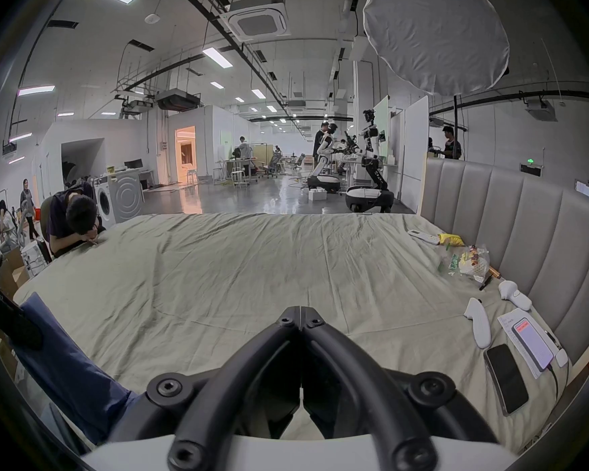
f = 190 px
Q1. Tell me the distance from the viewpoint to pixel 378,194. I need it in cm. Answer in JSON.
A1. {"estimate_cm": 247.6}

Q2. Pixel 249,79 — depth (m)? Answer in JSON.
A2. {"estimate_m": 5.505}

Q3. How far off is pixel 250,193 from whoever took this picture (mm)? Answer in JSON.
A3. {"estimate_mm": 4417}

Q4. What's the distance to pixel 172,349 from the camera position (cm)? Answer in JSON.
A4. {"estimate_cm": 27.3}

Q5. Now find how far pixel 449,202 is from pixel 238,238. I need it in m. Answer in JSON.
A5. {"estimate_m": 0.963}

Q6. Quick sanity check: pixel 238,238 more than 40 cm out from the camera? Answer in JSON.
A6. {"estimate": true}

